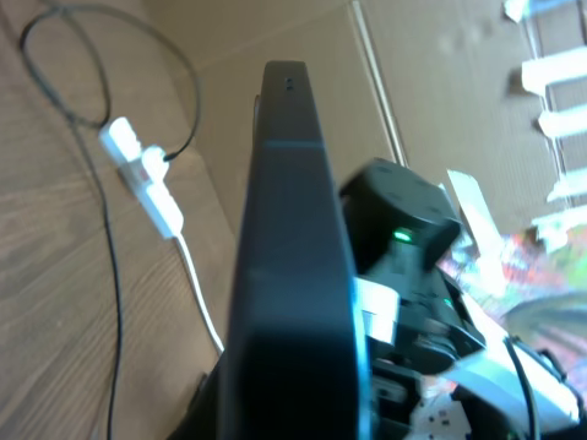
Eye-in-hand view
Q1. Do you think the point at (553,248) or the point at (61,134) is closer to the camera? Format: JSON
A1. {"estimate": "point at (61,134)"}

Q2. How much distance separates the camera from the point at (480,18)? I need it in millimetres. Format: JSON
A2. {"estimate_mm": 833}

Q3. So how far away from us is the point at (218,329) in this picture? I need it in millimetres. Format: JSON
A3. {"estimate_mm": 750}

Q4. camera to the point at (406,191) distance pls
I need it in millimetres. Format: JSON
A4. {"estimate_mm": 243}

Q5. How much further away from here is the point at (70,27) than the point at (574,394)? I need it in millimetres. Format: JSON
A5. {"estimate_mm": 167}

